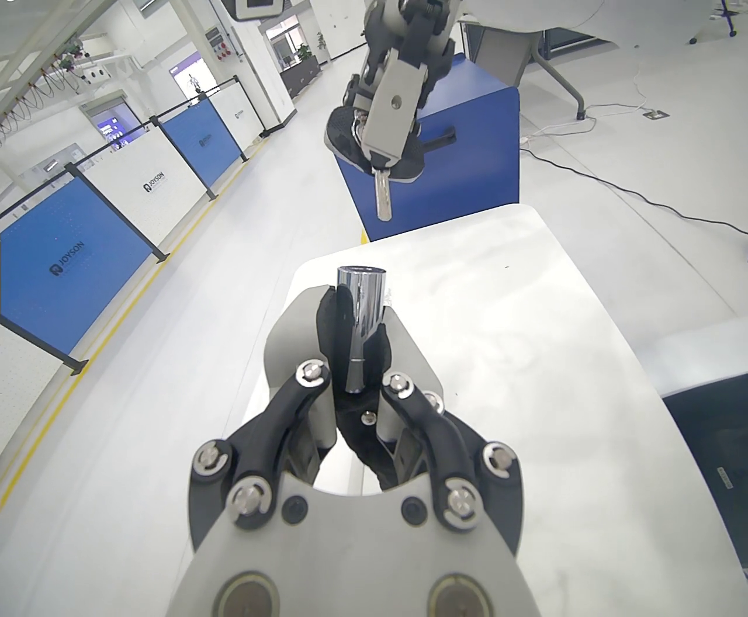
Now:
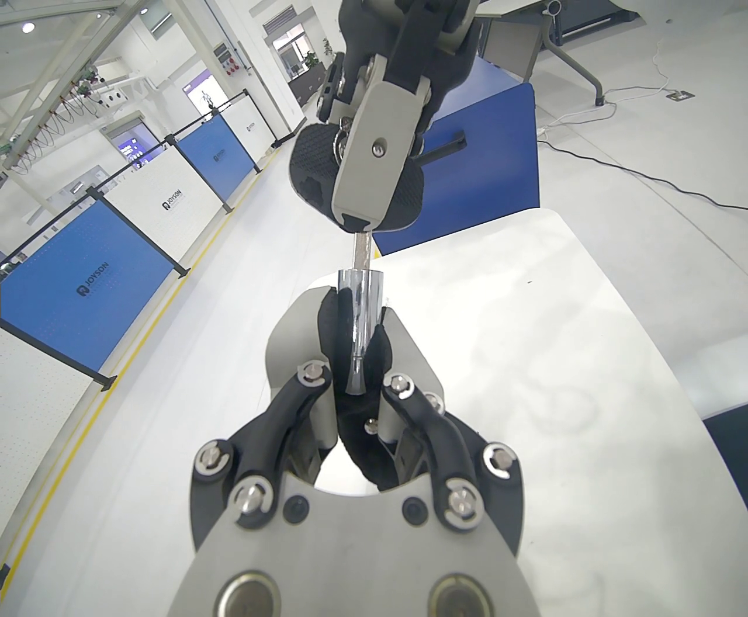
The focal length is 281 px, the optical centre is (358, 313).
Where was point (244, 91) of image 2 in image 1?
[234, 77]
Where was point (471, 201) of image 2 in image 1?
[457, 194]
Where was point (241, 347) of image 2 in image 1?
[222, 333]
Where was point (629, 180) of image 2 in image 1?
[602, 190]
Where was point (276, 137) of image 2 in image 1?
[264, 126]
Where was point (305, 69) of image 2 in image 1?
[297, 61]
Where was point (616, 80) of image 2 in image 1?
[597, 97]
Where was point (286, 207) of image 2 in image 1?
[272, 197]
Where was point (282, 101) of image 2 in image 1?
[273, 91]
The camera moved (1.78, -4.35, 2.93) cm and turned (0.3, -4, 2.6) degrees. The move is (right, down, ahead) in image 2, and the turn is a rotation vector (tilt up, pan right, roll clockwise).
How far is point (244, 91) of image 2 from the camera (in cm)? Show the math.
Match in image 1: (234, 77)
Lens distortion: too large to triangulate
Estimated depth ≈ 498.4 cm
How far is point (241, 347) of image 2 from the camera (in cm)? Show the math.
Match in image 1: (222, 333)
Lens distortion: small
Without the rotation = (222, 333) rotated by (-0.3, 4, -2.6) degrees = (246, 339)
Disparity in y = 339 - 347 = -8 px, too small to triangulate
Estimated depth ≈ 178.0 cm
